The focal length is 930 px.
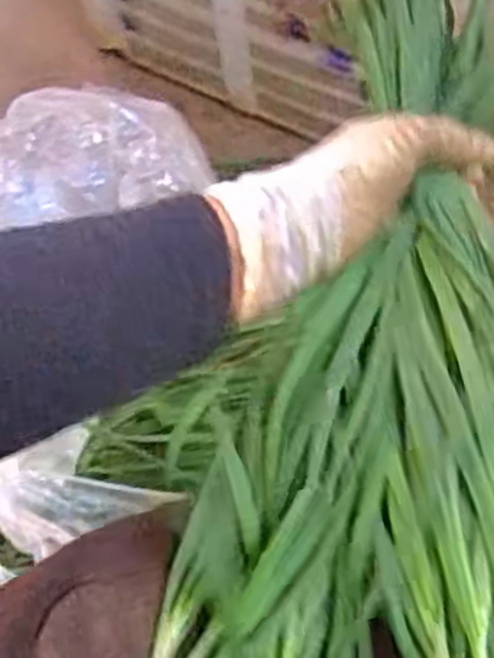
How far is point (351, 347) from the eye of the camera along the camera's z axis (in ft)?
1.453

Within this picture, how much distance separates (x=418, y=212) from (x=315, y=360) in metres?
0.086

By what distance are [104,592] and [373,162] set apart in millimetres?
251

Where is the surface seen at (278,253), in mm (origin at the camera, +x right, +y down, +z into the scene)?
(14, -35, 426)

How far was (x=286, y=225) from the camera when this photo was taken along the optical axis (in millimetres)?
425

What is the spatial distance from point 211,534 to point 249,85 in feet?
3.098

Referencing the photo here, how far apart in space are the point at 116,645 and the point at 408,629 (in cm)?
14.3

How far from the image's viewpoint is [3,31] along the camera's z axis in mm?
1592

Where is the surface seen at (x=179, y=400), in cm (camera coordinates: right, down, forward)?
(-6.1, 6.5, 84.7)

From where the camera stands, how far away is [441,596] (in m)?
0.429

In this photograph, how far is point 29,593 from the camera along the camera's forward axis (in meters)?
0.474

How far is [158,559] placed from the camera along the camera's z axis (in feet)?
1.578

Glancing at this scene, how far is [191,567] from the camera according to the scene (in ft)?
1.506

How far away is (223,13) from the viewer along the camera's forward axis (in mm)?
1190

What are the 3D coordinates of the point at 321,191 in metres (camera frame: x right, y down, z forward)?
(0.034, -0.063, 0.424)

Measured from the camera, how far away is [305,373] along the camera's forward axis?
1.448 ft
